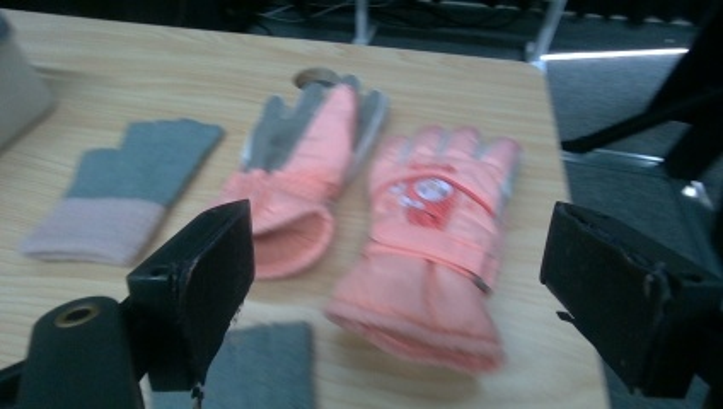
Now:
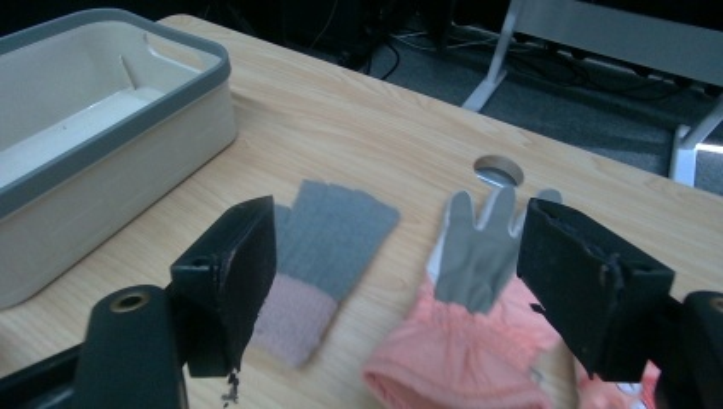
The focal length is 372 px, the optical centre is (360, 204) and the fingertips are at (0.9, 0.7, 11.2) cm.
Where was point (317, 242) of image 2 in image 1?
[141, 166]
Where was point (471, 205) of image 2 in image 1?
[283, 105]
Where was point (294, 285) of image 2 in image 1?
[119, 202]
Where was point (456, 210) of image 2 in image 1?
[269, 111]
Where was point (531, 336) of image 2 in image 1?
[316, 174]
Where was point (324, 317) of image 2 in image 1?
[152, 221]
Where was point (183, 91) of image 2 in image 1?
out of view
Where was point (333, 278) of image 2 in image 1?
[158, 189]
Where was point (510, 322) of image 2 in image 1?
[301, 170]
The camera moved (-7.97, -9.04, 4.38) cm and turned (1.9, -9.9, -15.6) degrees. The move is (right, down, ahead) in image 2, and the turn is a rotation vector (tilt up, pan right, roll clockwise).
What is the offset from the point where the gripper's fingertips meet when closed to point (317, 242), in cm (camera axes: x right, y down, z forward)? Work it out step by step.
Same point in image 1: (141, 166)
Lens distortion: small
With the camera's turn undone = (141, 166) rotated by (-1.9, 9.9, 15.6) degrees = (235, 136)
Disparity in y = 136 - 242 = -106 px
Pixels from centre = 136 - 204 = -68 px
Depth = (focal length × move down - pixels from centre × move ahead) / disparity = (372 × (-9.04) - (-68) × 4.38) / (-106) = (-3362.88 - (-297.84)) / (-106) = -3065.04 / (-106) = 28.9 cm
Right of the camera = (x - centre x) × depth / focal length = (317 - 360) × 28.9 / 372 = -3.3 cm
Down from the camera = (y - centre y) × depth / focal length = (242 - 204) × 28.9 / 372 = 3.0 cm
Offset = (right, down, depth) - fingertips = (-3.3, 3.0, 28.9) - (0.9, 0.7, 11.2) = (-4.2, 2.3, 17.7) cm
Between the fingers? no
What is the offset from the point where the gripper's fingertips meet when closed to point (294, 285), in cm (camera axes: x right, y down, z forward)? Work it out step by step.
Same point in image 1: (119, 202)
Lens distortion: small
With the camera's turn undone = (119, 202) rotated by (-1.9, 9.9, 15.6) degrees = (208, 163)
Disparity in y = 163 - 285 = -122 px
Pixels from centre = 163 - 204 = -41 px
Depth = (focal length × move down - pixels from centre × move ahead) / disparity = (372 × (-9.04) - (-41) × 4.38) / (-122) = (-3362.88 - (-179.58)) / (-122) = -3183.3 / (-122) = 26.1 cm
Right of the camera = (x - centre x) × depth / focal length = (294 - 360) × 26.1 / 372 = -4.6 cm
Down from the camera = (y - centre y) × depth / focal length = (285 - 204) × 26.1 / 372 = 5.7 cm
Offset = (right, down, depth) - fingertips = (-4.6, 5.7, 26.1) - (0.9, 0.7, 11.2) = (-5.5, 5.0, 14.9) cm
Between the fingers? no
